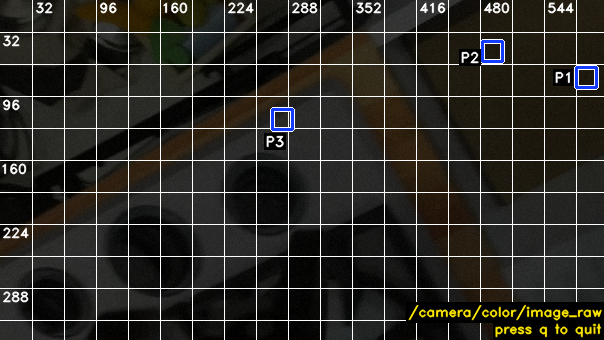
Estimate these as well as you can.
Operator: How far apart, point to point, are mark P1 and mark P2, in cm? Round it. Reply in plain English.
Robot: Straight line: 6cm.
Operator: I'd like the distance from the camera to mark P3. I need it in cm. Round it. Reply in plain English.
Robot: Roughly 39cm.
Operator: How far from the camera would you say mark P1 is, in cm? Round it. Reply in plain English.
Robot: It's 45cm away.
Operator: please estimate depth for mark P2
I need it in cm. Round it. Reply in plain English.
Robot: Roughly 45cm from the viewpoint.
